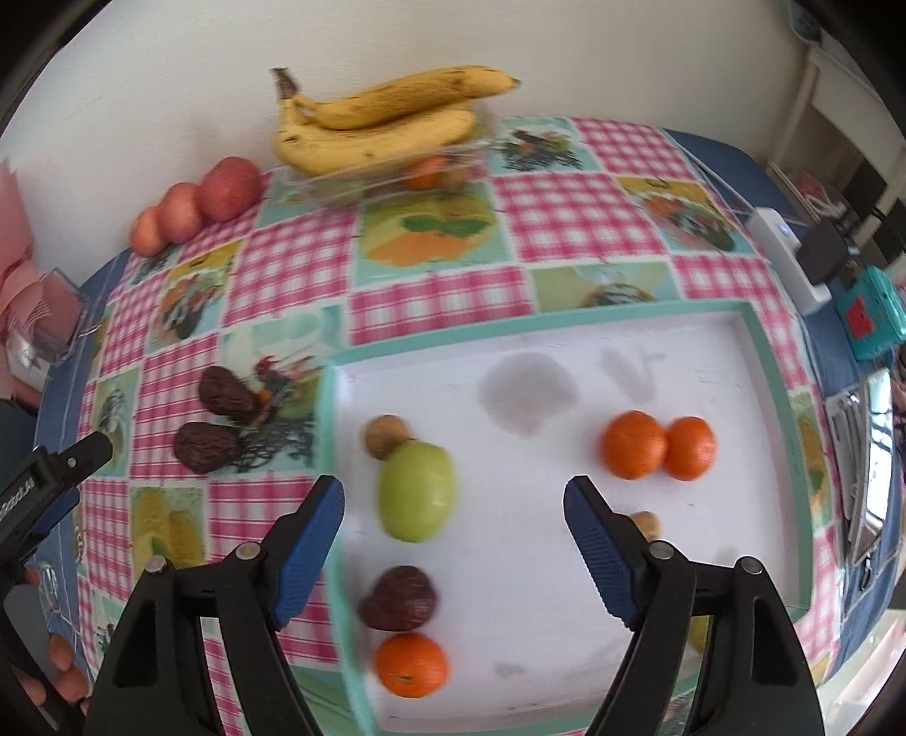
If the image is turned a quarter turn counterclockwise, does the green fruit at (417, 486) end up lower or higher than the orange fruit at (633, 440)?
lower

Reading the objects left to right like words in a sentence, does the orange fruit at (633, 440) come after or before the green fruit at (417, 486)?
after

